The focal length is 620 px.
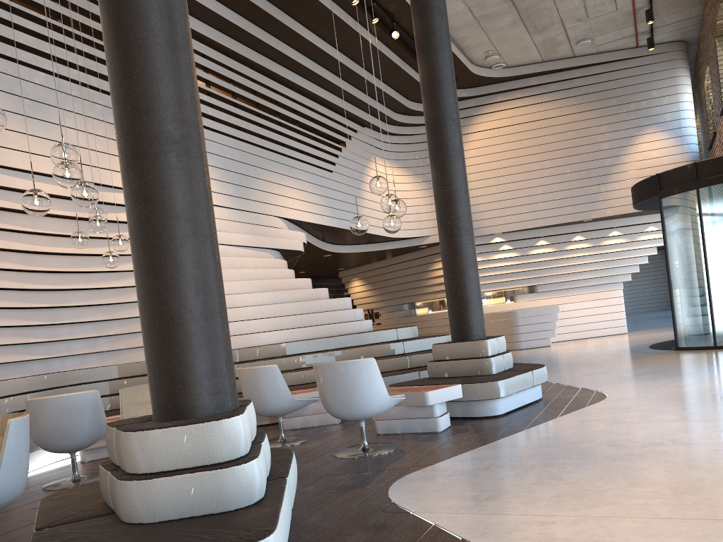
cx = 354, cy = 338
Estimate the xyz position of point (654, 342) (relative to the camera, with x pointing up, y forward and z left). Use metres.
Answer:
(-0.08, 11.70, -5.64)

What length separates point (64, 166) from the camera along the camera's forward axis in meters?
3.78

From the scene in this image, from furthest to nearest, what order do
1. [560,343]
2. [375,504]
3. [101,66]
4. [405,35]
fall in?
[560,343] > [405,35] > [101,66] > [375,504]

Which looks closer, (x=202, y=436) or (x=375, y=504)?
(x=202, y=436)

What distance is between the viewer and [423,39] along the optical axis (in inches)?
257

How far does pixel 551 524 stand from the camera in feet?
9.29

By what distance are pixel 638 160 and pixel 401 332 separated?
8196 millimetres

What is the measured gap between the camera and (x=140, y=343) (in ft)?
24.6

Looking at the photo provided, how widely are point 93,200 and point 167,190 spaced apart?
163 centimetres

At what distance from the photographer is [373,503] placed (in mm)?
3546

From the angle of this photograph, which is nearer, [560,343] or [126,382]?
[126,382]

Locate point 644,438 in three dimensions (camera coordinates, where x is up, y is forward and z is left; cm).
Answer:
(-68, 425, -198)

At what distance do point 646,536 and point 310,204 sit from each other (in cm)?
905

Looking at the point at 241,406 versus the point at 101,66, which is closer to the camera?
the point at 241,406

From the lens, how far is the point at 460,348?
644 cm

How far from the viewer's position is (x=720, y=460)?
138 inches

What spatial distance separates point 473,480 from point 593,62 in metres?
12.5

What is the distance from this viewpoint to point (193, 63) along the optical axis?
2.75 meters

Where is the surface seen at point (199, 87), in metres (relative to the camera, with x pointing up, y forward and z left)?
(3.43, 8.52, 2.12)

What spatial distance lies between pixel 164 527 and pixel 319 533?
1.02 m

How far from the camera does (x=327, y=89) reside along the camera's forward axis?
1149cm

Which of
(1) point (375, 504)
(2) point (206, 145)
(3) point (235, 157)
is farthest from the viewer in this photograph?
(3) point (235, 157)

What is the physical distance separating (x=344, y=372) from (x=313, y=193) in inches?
270
